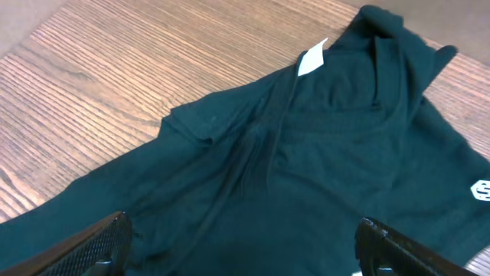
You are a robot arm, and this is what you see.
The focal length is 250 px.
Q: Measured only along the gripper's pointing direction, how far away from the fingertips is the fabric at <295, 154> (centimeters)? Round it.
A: 11 cm
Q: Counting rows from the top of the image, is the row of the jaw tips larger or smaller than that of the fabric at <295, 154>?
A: larger
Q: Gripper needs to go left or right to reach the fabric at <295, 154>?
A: right
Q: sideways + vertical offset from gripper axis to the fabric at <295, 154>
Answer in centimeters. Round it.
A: right 4 cm, down 3 cm
